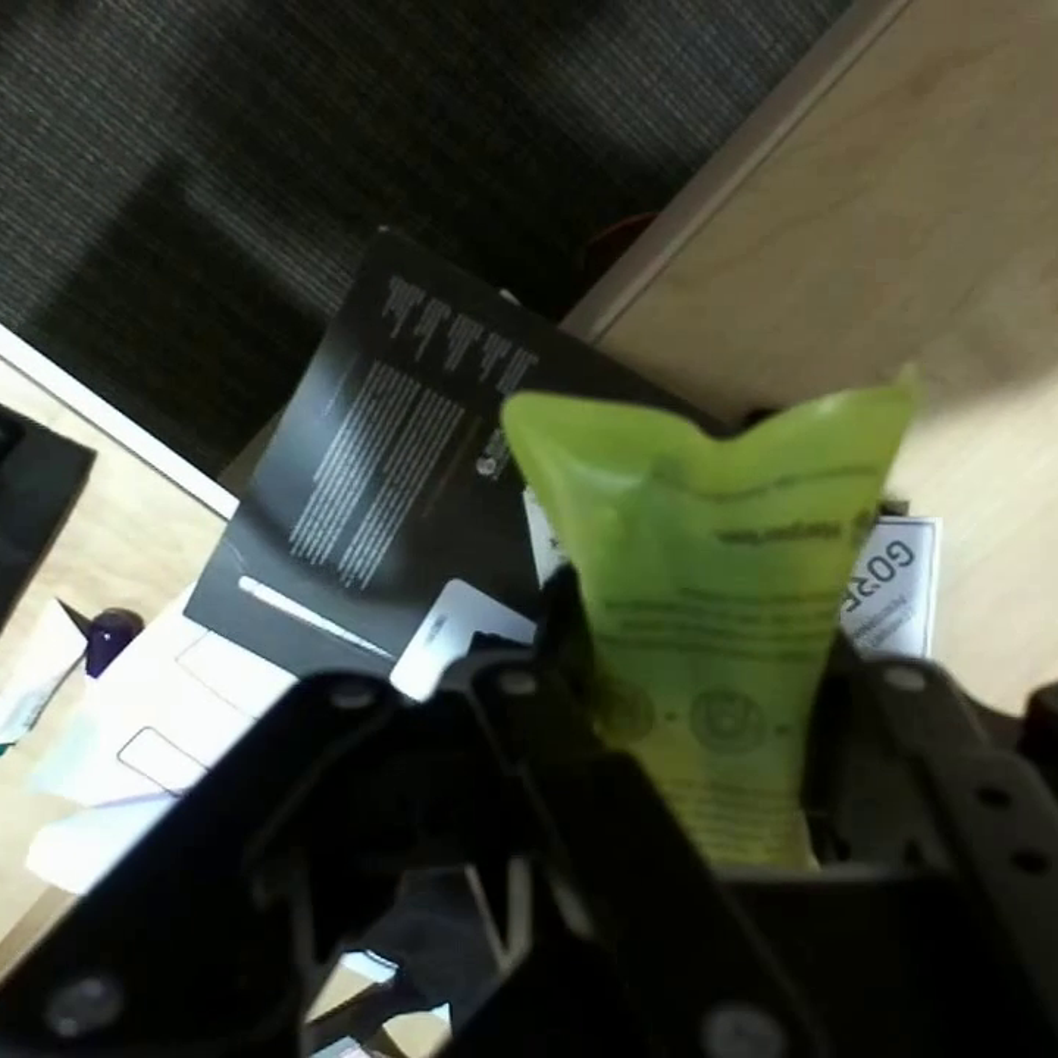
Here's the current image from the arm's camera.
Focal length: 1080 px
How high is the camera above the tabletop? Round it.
28 cm
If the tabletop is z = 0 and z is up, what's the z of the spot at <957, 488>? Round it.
0 cm
